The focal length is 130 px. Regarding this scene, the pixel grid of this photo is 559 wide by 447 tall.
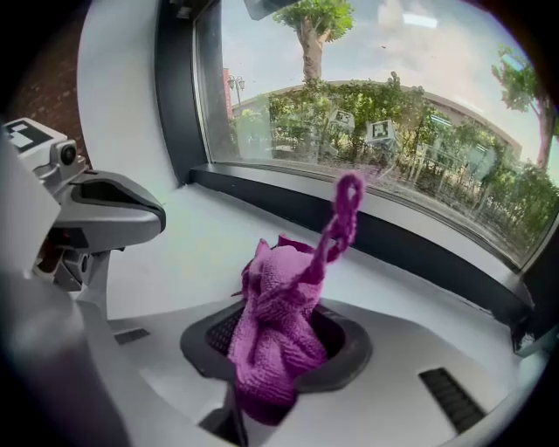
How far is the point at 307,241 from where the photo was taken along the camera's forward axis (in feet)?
0.559

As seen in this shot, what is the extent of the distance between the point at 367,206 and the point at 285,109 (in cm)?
22.7

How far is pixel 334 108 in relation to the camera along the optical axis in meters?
0.154

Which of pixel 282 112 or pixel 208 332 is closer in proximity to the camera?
pixel 208 332

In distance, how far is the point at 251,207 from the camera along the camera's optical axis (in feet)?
0.802

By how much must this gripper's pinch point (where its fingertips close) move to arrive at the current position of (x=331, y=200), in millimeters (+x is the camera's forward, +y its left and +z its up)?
(40, -68, 84)

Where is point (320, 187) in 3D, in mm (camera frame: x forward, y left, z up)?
(176, -59, 56)

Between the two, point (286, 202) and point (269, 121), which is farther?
point (269, 121)

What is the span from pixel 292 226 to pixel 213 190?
10.18 inches

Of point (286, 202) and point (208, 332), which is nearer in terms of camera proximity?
point (208, 332)

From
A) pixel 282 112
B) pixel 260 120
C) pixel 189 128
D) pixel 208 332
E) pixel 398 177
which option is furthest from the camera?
pixel 189 128

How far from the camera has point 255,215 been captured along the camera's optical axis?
0.224m

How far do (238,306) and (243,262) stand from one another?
0.076 m

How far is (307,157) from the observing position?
0.740ft

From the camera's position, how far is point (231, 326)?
6.4 centimetres

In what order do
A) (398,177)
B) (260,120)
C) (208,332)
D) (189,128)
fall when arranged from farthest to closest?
(189,128)
(260,120)
(398,177)
(208,332)

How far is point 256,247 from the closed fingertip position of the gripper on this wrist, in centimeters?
7.1

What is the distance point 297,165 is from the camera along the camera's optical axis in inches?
9.63

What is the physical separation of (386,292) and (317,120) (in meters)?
0.259

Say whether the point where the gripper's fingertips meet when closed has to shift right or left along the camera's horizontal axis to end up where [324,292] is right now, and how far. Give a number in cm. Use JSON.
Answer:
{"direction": "right", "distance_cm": 5.1}

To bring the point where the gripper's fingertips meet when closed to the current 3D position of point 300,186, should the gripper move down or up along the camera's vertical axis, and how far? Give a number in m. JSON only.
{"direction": "up", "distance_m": 0.110}

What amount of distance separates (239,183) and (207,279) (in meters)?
0.180

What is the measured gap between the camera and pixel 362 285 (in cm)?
11.7

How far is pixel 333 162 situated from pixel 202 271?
0.253m

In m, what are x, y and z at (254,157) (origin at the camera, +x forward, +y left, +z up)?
(0.311, 0.062, 0.177)

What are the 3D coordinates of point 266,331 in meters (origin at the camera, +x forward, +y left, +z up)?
(0.059, 0.006, -0.055)

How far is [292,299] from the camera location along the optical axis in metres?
0.066
